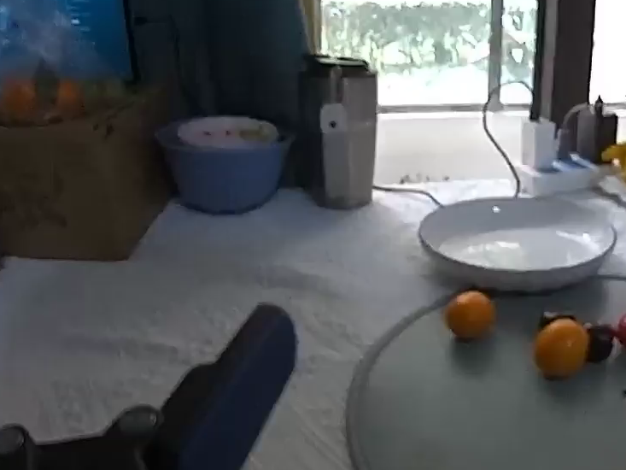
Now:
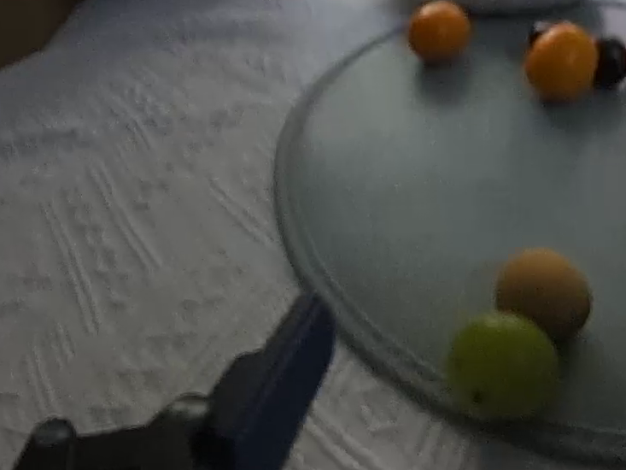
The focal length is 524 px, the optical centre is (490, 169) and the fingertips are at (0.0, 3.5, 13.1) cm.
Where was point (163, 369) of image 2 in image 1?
out of view
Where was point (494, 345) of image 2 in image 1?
out of view
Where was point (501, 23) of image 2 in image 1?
[521, 301]
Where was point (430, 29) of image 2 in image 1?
[462, 315]
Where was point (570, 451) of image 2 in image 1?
out of view
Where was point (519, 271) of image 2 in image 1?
out of view
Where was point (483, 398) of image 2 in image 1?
out of view
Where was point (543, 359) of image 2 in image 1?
out of view
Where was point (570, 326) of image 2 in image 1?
out of view
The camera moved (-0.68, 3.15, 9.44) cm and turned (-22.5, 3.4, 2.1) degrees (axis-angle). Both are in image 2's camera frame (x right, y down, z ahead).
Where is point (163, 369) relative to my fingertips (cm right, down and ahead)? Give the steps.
Same point in image 1: out of view, so can't triangulate
Depth by eye ≈ 13.4 cm
Right of the camera ≈ -10.4 cm
Down from the camera ≈ 6.4 cm
Offset = (right, down, depth) - fingertips = (-10.4, 6.4, 13.4) - (0.0, 3.5, 13.1) = (-10.4, 2.9, 0.3) cm
Between the fingers? no
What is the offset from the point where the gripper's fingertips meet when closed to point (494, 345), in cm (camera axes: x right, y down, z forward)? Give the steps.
Same point in image 1: out of view, so can't triangulate
Depth by eye ≈ 12.4 cm
Right of the camera = (x - centre x) × depth / focal length = (494 - 490) × 12.4 / 524 = 0.1 cm
Down from the camera = (y - centre y) × depth / focal length = (345 - 169) × 12.4 / 524 = 4.2 cm
Offset = (right, down, depth) - fingertips = (0.1, 4.2, 12.4) - (0.0, 3.5, 13.1) = (0.1, 0.7, -0.7) cm
Between the fingers? yes
